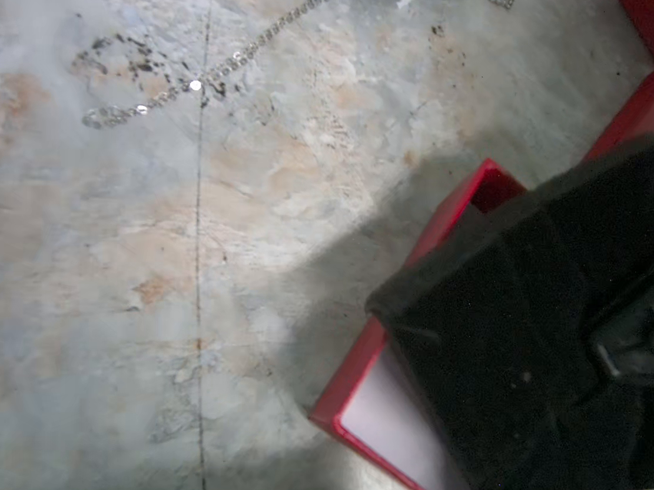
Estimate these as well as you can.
Weighing the point at (x=18, y=196) against the point at (x=407, y=185) for camera distance, the nearer is the point at (x=18, y=196).
Weighing the point at (x=321, y=175) against the point at (x=131, y=300) for camera distance, the nearer is the point at (x=131, y=300).
In camera coordinates, the point at (x=225, y=338) has a depth of 11.4 cm.
The distance from the camera to the point at (x=275, y=266) is 12.2 cm.
The vector from the point at (x=105, y=273) to the point at (x=407, y=185) has a length of 9.5 cm.
